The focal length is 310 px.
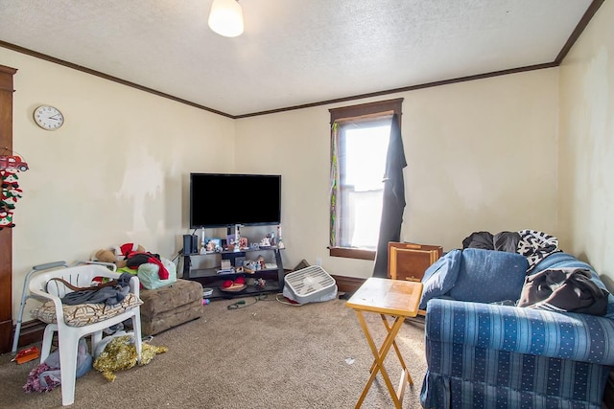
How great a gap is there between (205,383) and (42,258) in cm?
190

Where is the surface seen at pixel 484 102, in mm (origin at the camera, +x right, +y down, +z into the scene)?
(1842, -1068, 3193)

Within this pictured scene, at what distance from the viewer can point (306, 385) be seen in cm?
202

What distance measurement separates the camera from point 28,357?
2.33 m

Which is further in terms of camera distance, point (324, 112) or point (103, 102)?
point (324, 112)

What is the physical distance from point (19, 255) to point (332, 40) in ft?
10.3

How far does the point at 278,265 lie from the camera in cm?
397

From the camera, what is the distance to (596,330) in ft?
4.50

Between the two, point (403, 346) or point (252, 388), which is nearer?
point (252, 388)

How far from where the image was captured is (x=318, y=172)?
163 inches

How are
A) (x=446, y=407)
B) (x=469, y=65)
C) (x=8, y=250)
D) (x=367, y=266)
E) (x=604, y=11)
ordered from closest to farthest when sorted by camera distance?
(x=446, y=407)
(x=604, y=11)
(x=8, y=250)
(x=469, y=65)
(x=367, y=266)

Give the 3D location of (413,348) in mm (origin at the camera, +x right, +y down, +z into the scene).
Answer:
(869, 1169, 2492)

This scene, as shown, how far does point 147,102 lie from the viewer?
3.54 meters

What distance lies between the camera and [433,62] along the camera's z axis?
2.90 m

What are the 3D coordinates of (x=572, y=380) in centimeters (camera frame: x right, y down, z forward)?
(129, 86, 150)

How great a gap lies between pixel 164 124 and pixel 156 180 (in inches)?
27.7

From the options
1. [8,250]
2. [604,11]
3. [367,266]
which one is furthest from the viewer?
[367,266]

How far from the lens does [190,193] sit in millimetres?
3652

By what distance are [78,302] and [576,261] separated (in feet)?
11.0

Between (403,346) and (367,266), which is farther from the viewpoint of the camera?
(367,266)

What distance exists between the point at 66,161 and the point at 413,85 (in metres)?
3.61

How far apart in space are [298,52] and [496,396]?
2781mm

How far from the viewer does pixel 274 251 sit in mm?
4141
